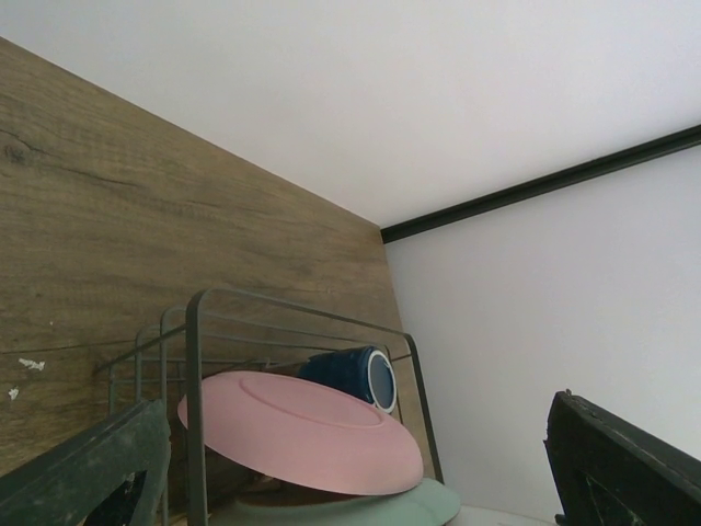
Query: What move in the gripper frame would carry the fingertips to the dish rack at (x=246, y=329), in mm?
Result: The TCP reaches the dish rack at (x=246, y=329) after a tool-frame translation of 118 millimeters to the left, 185 millimeters down and 322 millimeters forward.
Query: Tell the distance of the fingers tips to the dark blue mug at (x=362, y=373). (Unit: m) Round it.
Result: Distance is 0.38 meters.
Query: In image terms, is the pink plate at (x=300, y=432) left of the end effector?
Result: yes
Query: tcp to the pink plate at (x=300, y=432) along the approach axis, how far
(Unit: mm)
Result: 138 millimeters forward.
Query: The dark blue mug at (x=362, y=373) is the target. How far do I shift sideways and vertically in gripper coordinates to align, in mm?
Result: You'd move 7 millimeters to the right and 232 millimeters down.
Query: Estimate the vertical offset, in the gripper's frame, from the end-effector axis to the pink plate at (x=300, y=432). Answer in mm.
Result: The TCP, moving up or down in the end effector's frame to center on the pink plate at (x=300, y=432), needs to go 146 millimeters down.
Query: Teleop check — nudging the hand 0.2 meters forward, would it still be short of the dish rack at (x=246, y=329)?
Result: yes
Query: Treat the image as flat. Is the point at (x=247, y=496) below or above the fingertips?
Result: In the image, the point at (x=247, y=496) is below the fingertips.
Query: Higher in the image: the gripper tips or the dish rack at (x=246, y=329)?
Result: The dish rack at (x=246, y=329) is higher in the image.
